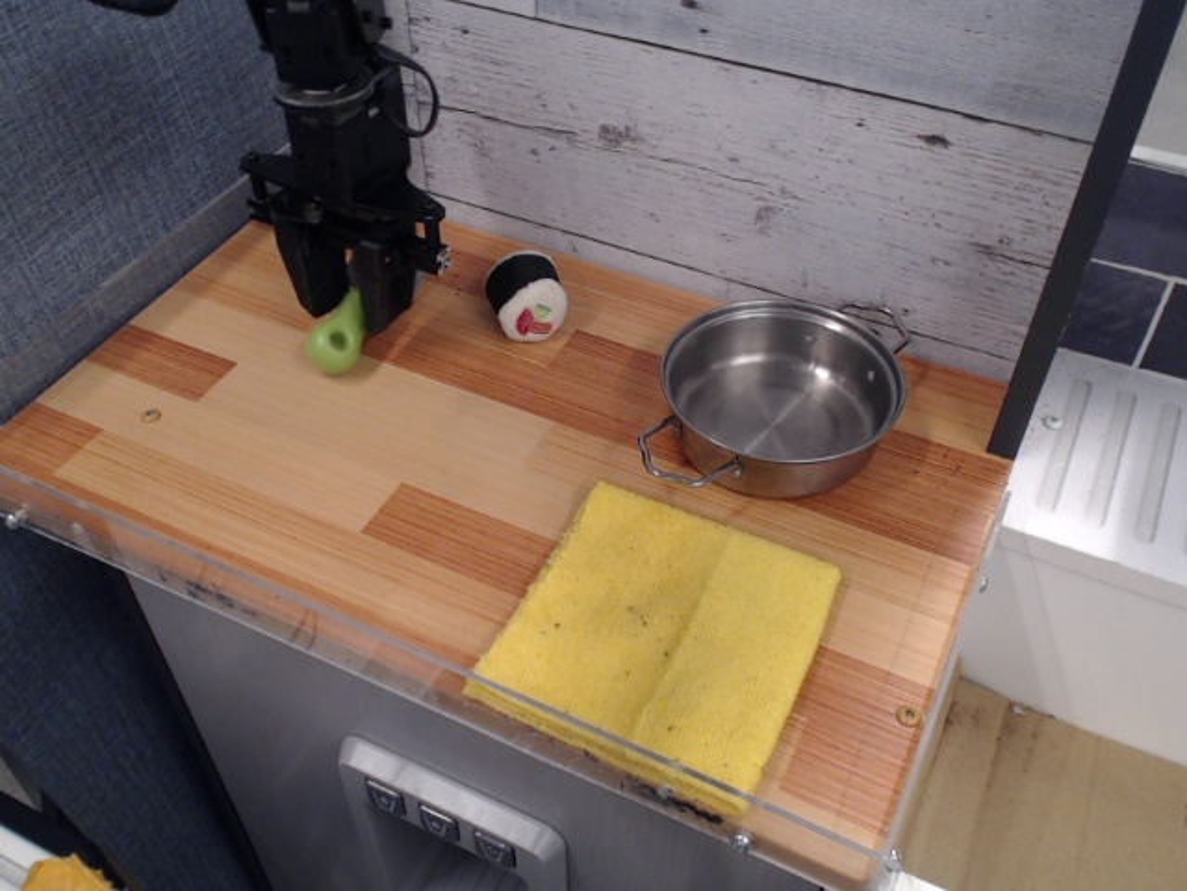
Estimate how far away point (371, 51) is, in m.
0.442
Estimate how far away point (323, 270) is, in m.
0.518
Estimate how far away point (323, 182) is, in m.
0.469
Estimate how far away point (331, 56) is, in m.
0.433
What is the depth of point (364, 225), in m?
0.490
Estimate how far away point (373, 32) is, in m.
0.444
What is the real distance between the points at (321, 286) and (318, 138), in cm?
8.4
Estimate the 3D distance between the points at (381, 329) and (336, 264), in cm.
4.6
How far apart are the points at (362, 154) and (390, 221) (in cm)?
2.9
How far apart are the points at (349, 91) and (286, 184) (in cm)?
5.9
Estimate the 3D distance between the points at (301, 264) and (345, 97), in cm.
9.0
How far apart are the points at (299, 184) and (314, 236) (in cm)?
3.0
